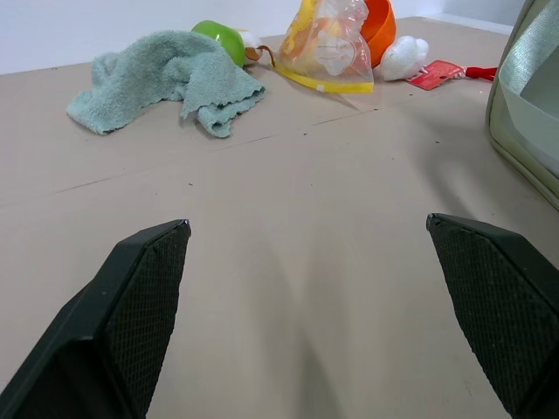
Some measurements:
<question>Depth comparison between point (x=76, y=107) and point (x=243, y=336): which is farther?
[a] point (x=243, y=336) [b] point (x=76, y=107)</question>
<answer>b</answer>
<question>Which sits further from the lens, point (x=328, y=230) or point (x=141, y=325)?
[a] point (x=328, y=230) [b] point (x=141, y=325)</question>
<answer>a</answer>
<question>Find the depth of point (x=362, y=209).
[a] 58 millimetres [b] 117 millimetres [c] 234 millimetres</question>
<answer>c</answer>
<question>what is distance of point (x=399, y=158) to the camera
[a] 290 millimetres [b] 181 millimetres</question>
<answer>a</answer>
